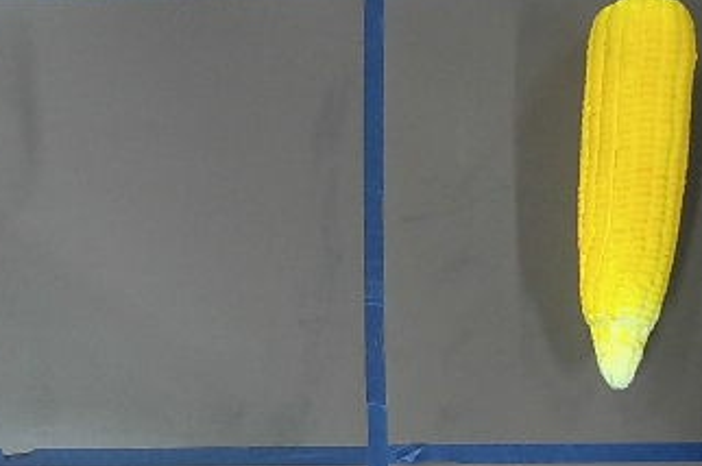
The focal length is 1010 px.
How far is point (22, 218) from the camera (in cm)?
51.0
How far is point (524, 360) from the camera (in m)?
0.51
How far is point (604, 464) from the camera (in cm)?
51.6
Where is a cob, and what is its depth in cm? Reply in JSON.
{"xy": [635, 146], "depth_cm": 46.2}
